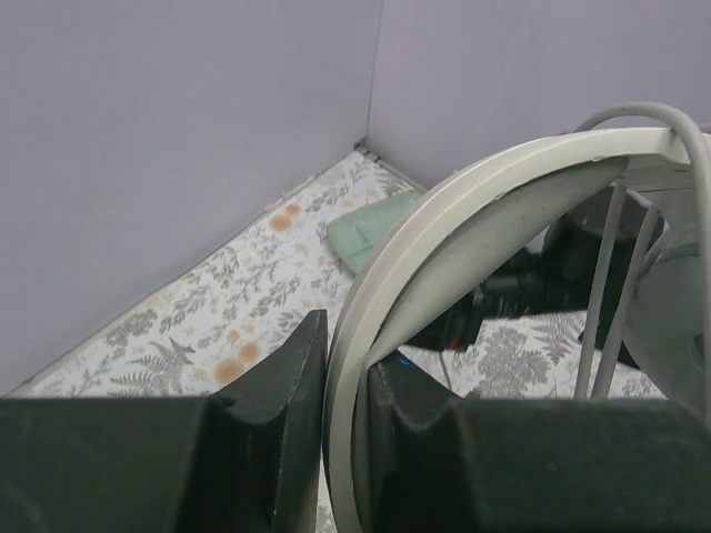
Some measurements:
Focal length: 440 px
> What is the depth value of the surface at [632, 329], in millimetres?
179 millimetres
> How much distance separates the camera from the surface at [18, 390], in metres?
0.604 metres
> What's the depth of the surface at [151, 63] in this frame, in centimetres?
49.9 centimetres
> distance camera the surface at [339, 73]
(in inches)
30.1 inches
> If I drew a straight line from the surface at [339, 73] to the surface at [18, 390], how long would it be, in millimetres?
701 millimetres
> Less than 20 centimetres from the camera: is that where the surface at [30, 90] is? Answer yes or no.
no
